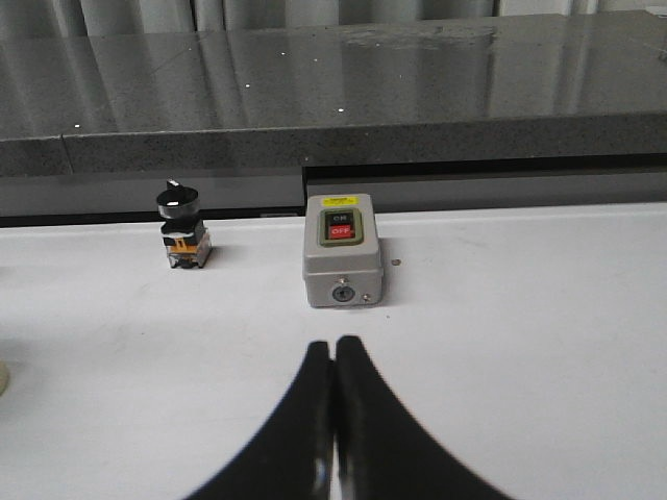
the surface at (1, 168) behind the surface at (479, 449) (depth):
0.211 m
range to the surface at (296, 154):
0.466 m
shallower of the surface at (54, 468) and the surface at (442, 177):
the surface at (54, 468)
the surface at (132, 245) depth estimate:
0.482 m
depth to the surface at (294, 404):
0.085 m
